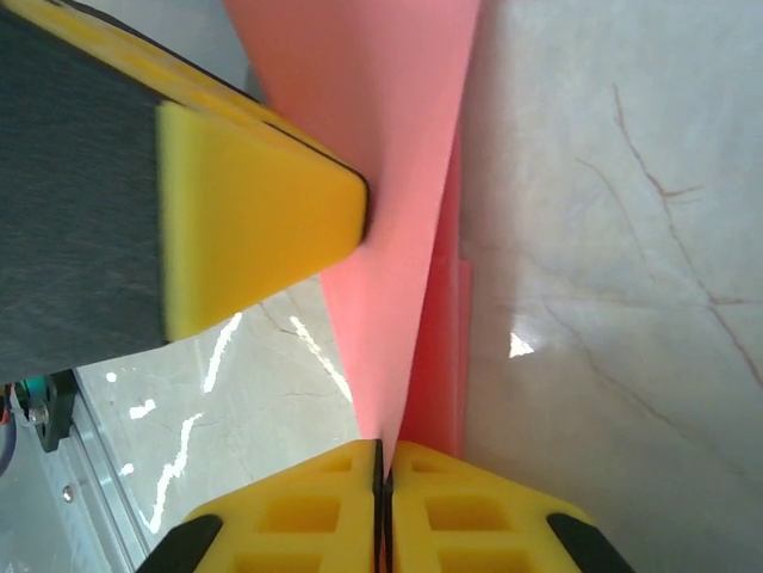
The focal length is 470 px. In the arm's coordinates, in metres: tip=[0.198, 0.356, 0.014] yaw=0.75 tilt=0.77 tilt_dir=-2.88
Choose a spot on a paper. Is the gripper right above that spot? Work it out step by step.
Paper: at (373, 178)
Where the gripper would land: (401, 454)
Offset right in the picture ≈ -0.004 m
Offset up in the picture ≈ 0.056 m
Picture right, in the arm's axes = (cos(yaw), sin(yaw)) = (cos(0.75), sin(0.75)) = (0.732, 0.682)
Picture up, in the arm's axes = (-sin(yaw), cos(yaw)) = (-0.682, 0.732)
Move = offset right × picture right + offset up × picture up = -0.004 × (0.732, 0.682) + 0.056 × (-0.682, 0.732) = (-0.041, 0.038) m
Target = tip + move = (0.198, 0.356) + (-0.041, 0.038) = (0.157, 0.394) m
Distance to move = √((-0.041)² + 0.038²) = 0.056 m
Lined up (within 0.02 m)? 0.056 ≥ 0.02, so no
